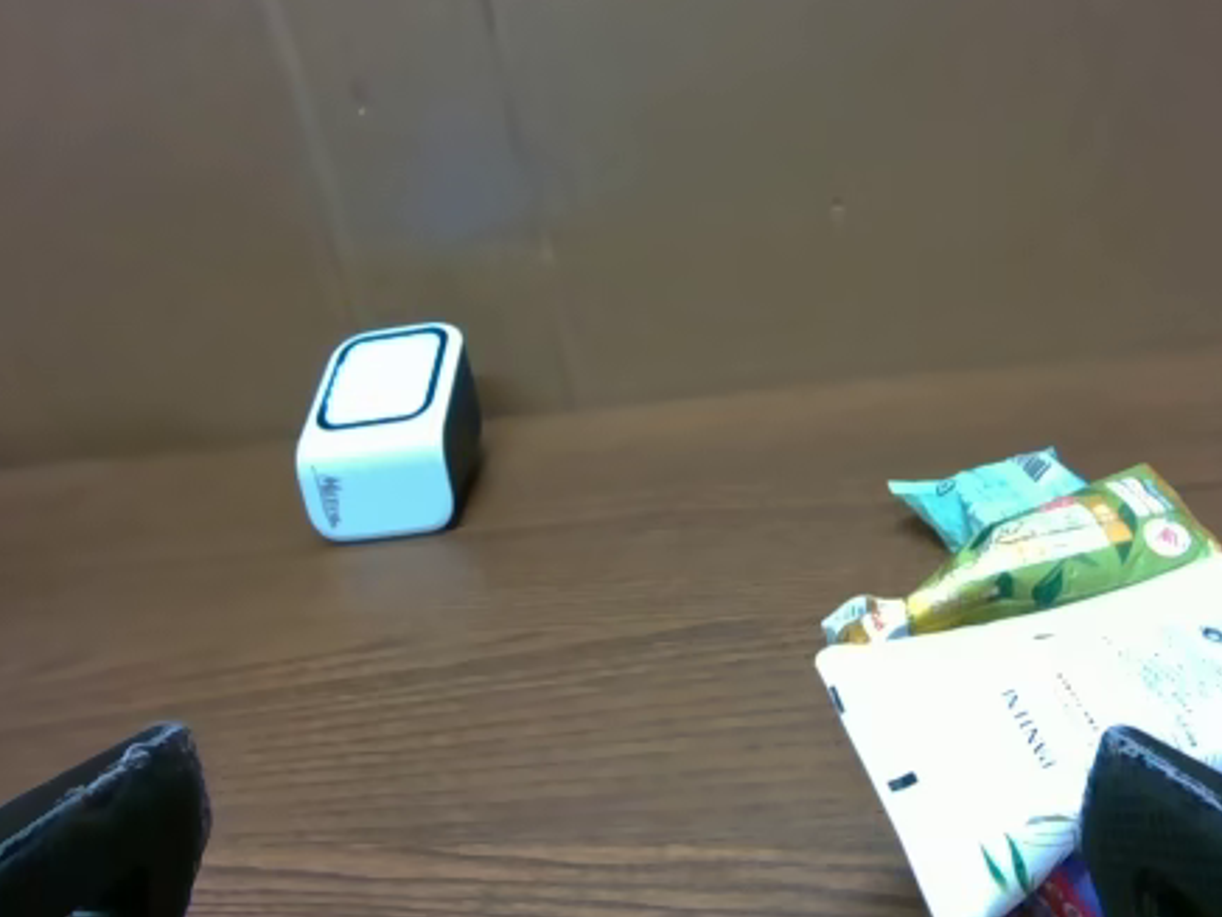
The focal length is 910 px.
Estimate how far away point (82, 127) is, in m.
0.627
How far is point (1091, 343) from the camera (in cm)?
58.1
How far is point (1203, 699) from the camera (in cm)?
22.5
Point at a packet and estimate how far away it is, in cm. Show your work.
Pixel: (999, 489)
Edges: (921, 515), (1083, 481)
Apparent size = sqrt((1083 - 921)**2 + (515 - 481)**2) = 166 px
True size ~ 7.3 cm
Distance = focal length * true size / apparent size = 910 * 7.3 / 166 = 40.0 cm
